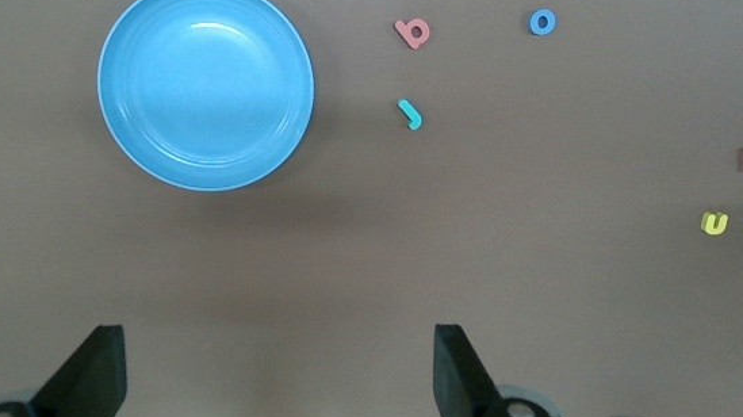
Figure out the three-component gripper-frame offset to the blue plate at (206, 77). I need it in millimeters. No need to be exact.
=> 94 left, 89 up, 348 forward
